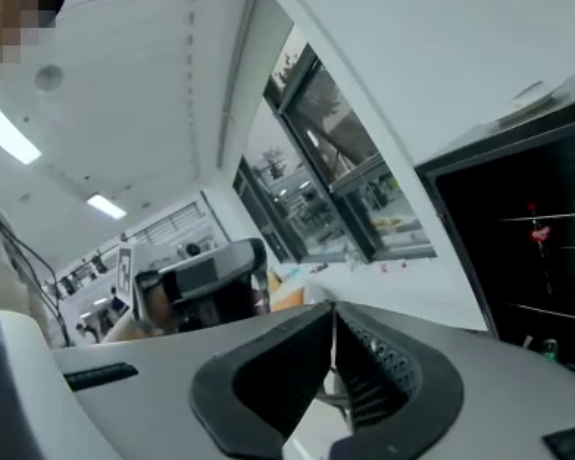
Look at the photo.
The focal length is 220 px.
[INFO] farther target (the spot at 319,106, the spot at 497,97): The spot at 319,106.
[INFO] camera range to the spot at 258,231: 13.5 feet.
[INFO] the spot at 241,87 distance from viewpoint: 6.2 feet.
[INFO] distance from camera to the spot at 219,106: 7.7 feet.
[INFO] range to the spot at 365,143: 4.2 feet.
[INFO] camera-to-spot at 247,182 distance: 10.6 feet.
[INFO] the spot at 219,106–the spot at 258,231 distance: 7.5 feet.
